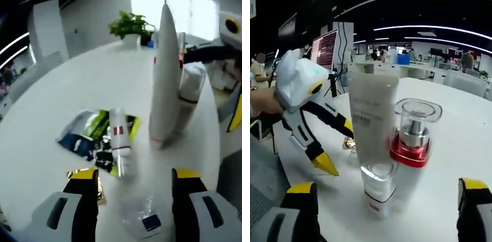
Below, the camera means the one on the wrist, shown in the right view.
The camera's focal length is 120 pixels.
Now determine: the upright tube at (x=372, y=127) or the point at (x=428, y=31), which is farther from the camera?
The point at (x=428, y=31), I'd say.
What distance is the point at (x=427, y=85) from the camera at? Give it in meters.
It's about 0.851 meters away.
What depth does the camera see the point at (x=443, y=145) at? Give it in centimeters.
It's roughly 27.8 centimeters from the lens.
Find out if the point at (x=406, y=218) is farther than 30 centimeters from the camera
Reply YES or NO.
NO.
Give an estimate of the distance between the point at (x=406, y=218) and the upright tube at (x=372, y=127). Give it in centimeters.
My estimate is 15.2 centimeters.
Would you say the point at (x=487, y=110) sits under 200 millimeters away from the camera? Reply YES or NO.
NO.
